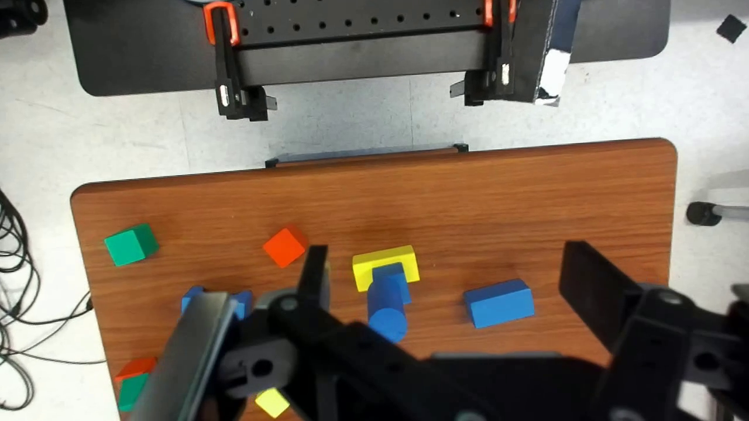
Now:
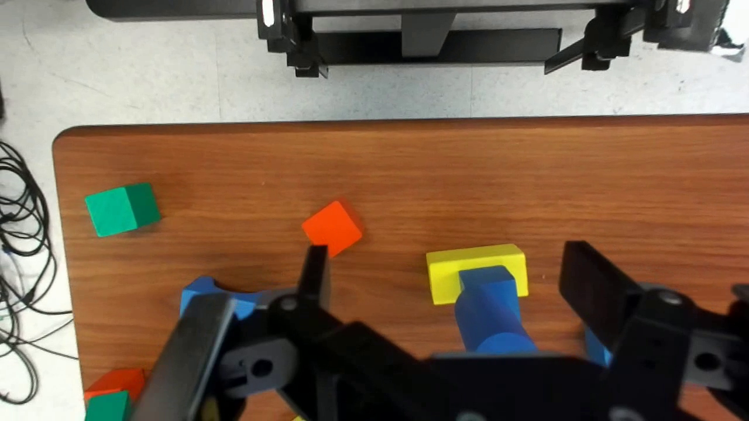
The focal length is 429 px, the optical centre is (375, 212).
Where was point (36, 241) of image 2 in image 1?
[17, 257]
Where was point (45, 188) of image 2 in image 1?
[21, 208]
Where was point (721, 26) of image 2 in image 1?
[539, 85]
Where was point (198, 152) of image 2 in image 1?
[182, 198]
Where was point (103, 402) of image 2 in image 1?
[130, 383]
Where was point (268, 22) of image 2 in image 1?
[225, 103]
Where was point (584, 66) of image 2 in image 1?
[466, 103]
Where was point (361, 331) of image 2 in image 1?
on the gripper
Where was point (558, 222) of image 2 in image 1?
[440, 227]
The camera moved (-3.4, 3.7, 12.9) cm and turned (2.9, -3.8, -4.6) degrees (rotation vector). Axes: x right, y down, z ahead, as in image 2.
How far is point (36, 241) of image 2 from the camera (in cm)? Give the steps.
Same point in image 1: (17, 257)
Lens distortion: small
Without the rotation = (17, 257) rotated by (-2.9, 3.8, 4.6) degrees = (58, 250)
Shift in x = 58 - 36 = 22 px
Pixels from centre = 58 - 375 = -317 px
Depth = (focal length · move right - pixels from centre · move ahead) / shift = (429 · (-3.4) - (-317) · 12.9) / 22 = (-1458.6 - (-4089.3)) / 22 = 2630.7 / 22 = 119.6 cm
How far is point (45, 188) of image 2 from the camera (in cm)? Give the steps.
Same point in image 1: (21, 208)
Lens distortion: small
Without the rotation = (21, 208) rotated by (-2.9, 3.8, 4.6) degrees = (67, 204)
Shift in x = 67 - 45 = 22 px
Pixels from centre = 67 - 375 = -308 px
Depth = (focal length · move right - pixels from centre · move ahead) / shift = (429 · (-3.4) - (-308) · 12.9) / 22 = (-1458.6 - (-3973.2)) / 22 = 2514.6 / 22 = 114.3 cm
